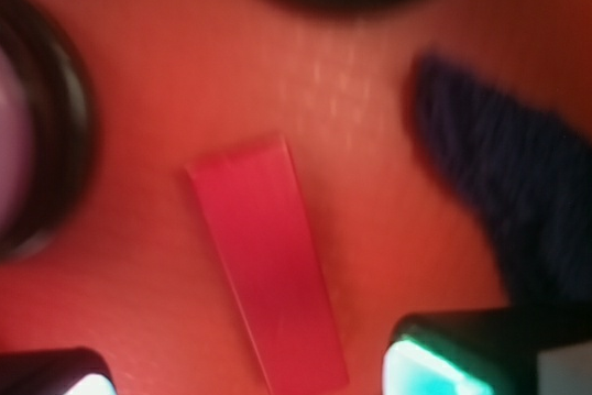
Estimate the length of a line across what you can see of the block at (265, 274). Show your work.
Physical span ≈ 3.1 cm
Edges: (230, 286), (317, 258)
Apparent span = √((317 − 230)² + (286 − 258)²) = 91 px
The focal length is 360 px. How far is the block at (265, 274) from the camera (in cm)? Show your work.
Distance = focal length × physical span ÷ apparent span = 360 × 3.1 ÷ 91 = 12.3 cm
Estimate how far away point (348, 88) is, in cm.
11.6
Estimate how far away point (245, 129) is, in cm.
11.7
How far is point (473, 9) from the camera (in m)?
0.111
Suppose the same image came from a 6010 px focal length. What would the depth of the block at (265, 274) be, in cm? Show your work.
Distance = focal length × physical span ÷ apparent span = 6010 × 3.1 ÷ 91 = 204.7 cm
